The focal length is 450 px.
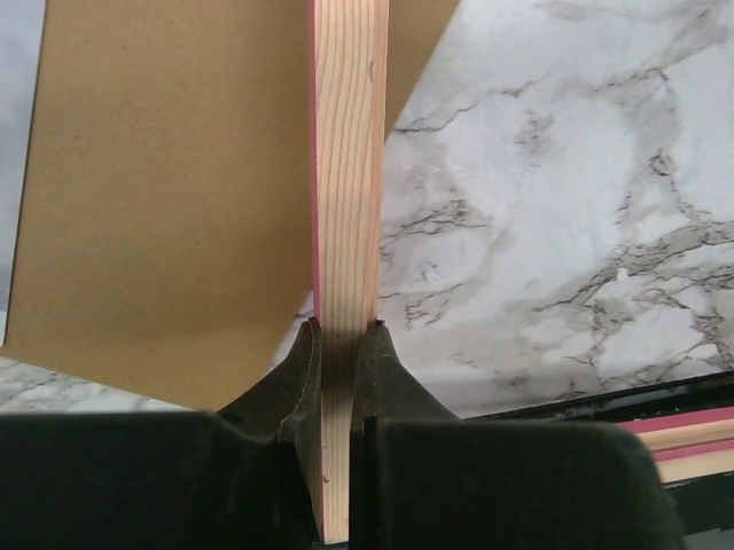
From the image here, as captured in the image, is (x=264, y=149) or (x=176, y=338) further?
(x=176, y=338)

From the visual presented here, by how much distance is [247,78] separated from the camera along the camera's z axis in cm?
14.6

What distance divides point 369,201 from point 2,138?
121 millimetres

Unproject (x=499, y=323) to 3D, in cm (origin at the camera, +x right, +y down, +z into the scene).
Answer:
(6.1, 2.0, 21.0)

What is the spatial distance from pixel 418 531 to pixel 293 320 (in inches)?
6.46

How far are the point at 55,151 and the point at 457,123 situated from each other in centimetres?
13.8

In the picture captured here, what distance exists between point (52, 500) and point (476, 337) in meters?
0.195

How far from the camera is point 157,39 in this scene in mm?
137

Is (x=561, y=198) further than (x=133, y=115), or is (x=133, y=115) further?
(x=561, y=198)

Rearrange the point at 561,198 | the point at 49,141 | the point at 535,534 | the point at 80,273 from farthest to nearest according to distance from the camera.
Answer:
the point at 561,198, the point at 80,273, the point at 49,141, the point at 535,534

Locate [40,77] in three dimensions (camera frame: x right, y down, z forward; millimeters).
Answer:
(-102, -63, 137)

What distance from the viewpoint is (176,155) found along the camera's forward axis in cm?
15.3

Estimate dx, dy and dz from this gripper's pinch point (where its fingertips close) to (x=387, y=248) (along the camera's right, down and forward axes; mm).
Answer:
(13, -32, 35)

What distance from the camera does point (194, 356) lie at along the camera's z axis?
19.0 centimetres

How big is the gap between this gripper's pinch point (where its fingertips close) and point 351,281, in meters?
0.025

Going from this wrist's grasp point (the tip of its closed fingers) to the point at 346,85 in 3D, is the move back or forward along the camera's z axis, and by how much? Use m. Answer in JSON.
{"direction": "back", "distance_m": 0.036}

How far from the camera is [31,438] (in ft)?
0.106

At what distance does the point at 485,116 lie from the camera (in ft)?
0.548

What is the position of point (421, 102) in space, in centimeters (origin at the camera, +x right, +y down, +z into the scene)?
(1.9, -6.4, 16.1)

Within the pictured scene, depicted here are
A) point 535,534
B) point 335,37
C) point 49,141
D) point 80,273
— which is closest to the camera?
point 535,534

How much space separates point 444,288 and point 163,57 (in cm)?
13.5

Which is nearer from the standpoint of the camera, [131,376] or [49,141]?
[49,141]

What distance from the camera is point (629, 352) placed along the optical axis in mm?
232

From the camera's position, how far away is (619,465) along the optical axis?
32mm

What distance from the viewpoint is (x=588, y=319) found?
0.714 ft

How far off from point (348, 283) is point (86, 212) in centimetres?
10.0

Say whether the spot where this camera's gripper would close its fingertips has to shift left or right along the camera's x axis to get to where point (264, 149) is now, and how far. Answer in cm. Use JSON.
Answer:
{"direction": "left", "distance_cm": 3.1}
